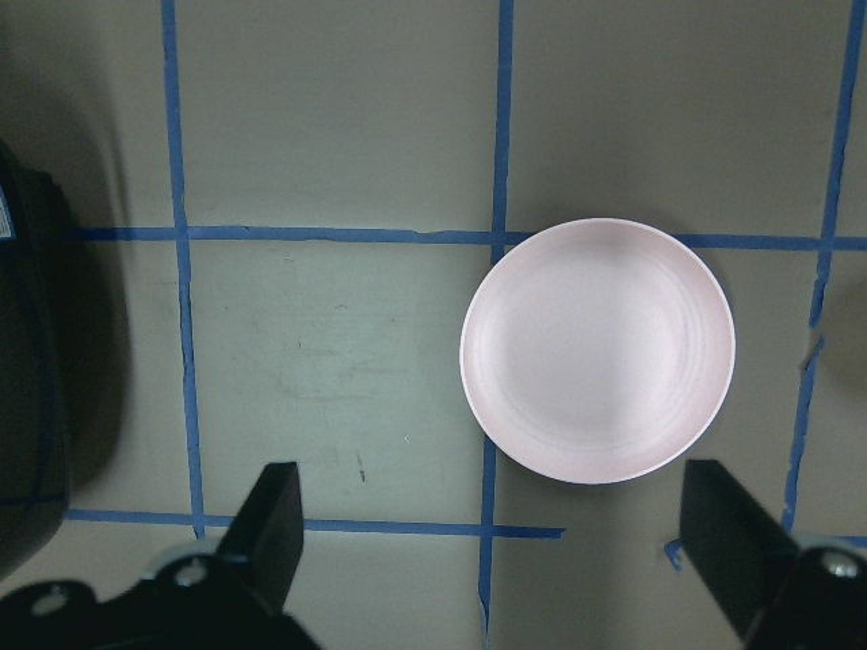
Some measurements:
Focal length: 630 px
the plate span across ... 19.9 centimeters
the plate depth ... 48.3 centimeters
